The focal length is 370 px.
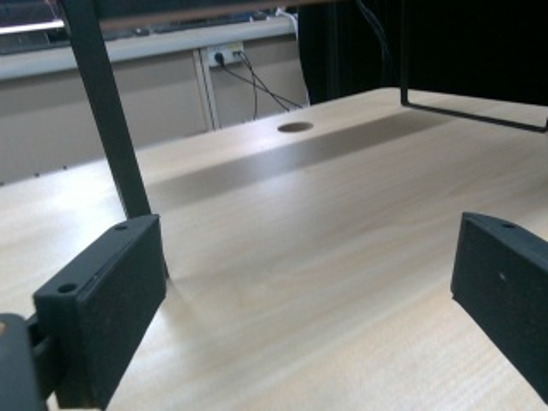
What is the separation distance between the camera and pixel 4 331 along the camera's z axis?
60mm

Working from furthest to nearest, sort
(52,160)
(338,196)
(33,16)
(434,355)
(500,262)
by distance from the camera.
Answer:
(33,16)
(52,160)
(338,196)
(434,355)
(500,262)

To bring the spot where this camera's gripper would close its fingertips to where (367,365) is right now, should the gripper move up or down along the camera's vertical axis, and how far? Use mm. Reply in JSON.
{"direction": "down", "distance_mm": 77}

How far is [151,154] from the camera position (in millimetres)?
580

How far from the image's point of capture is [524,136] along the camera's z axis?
0.46 m

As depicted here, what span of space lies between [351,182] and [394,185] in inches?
1.77

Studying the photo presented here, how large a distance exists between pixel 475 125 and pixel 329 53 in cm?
105.4

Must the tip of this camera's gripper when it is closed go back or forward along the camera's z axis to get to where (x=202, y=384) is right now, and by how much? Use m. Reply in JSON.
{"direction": "forward", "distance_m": 0.083}

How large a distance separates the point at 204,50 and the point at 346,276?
1339 millimetres

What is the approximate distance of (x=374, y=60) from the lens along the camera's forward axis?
4.611 ft

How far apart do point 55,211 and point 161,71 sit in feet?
3.51

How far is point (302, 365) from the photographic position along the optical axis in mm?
199

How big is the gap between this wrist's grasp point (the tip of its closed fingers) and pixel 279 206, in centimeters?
25.7

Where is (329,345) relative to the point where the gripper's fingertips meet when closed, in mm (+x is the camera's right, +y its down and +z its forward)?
(21, 71, 96)

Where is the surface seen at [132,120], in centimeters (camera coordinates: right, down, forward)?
(-51.4, -30.9, 136.2)

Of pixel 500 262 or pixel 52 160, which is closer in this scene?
pixel 500 262

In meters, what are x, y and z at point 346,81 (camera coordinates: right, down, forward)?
(0.296, -0.503, 1.504)

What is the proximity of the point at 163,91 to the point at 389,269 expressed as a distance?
4.303 feet

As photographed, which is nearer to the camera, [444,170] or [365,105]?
[444,170]

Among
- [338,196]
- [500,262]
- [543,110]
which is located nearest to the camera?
[500,262]

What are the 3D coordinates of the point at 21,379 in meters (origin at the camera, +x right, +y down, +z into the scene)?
(-0.034, 0.024, 0.051)

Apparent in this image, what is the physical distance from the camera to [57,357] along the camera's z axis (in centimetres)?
6.6

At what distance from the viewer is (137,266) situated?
3.35 inches

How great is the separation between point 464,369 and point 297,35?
1.64 meters

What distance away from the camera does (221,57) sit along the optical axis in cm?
143.7

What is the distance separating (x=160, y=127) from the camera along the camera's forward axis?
1418 millimetres

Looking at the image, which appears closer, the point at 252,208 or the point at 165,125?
the point at 252,208
